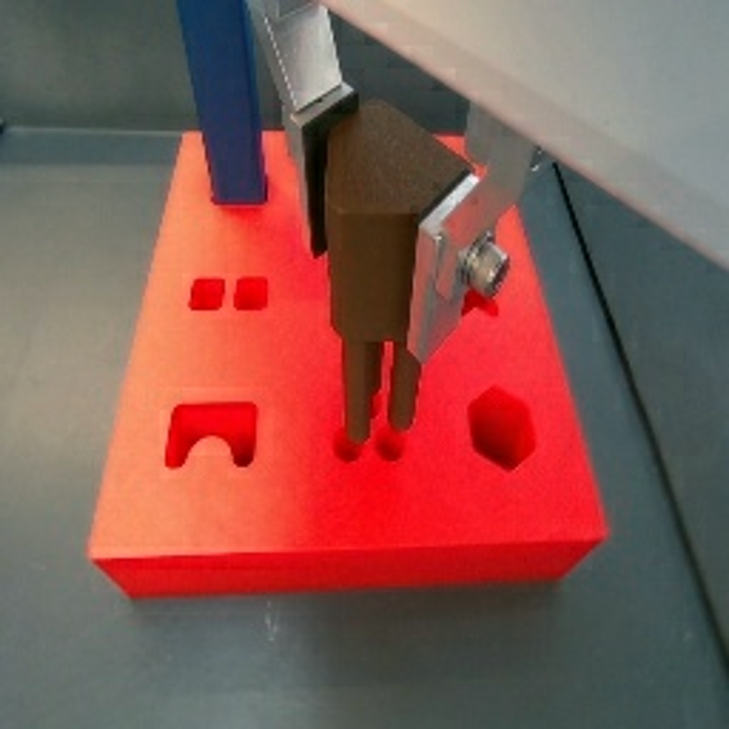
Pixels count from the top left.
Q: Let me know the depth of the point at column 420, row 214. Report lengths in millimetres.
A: Looks like 118 millimetres.
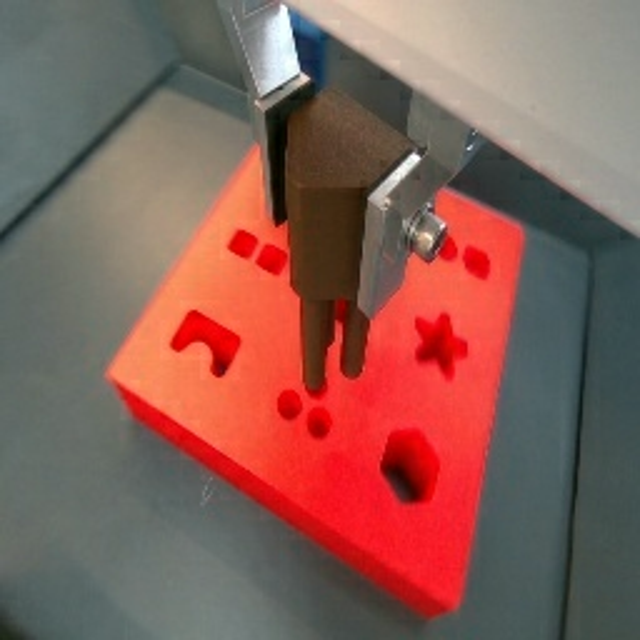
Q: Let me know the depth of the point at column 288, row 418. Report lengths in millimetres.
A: Looks like 257 millimetres.
